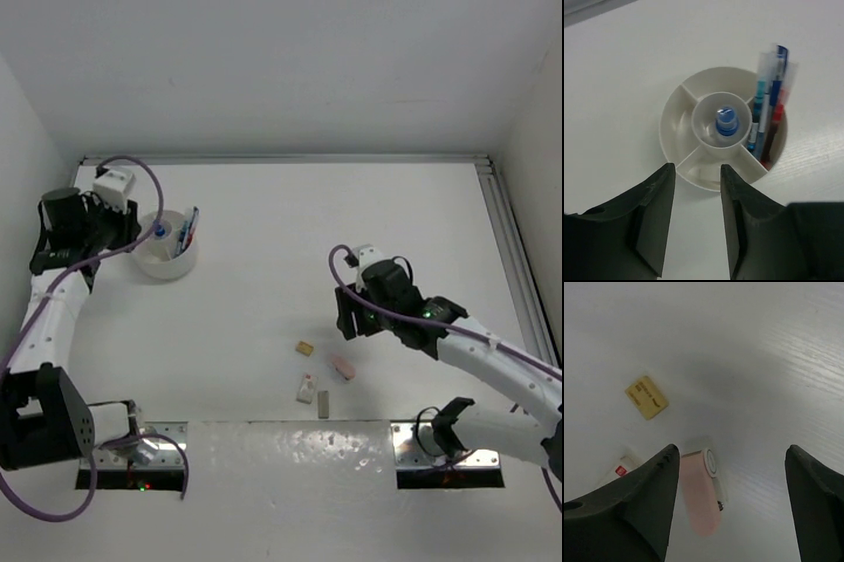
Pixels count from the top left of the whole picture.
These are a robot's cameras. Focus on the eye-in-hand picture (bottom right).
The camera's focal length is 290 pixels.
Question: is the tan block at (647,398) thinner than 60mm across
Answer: yes

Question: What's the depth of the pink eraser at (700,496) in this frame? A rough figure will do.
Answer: 222mm

